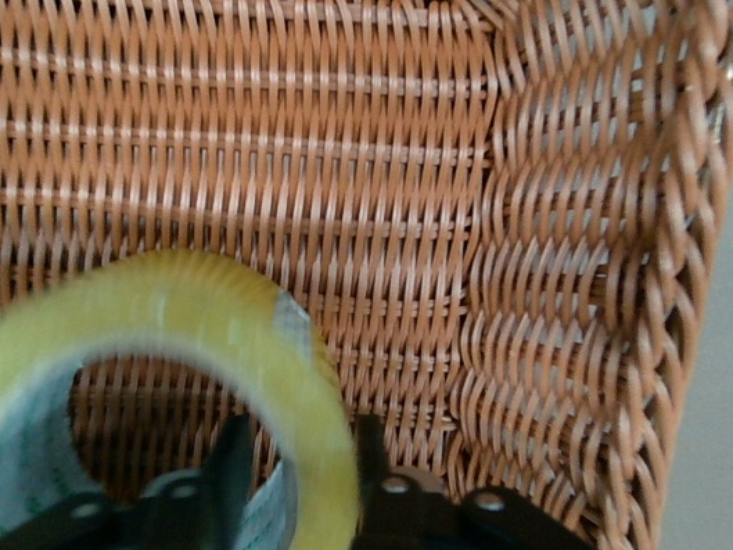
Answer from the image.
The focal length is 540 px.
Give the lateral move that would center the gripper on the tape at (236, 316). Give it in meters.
0.013 to the left
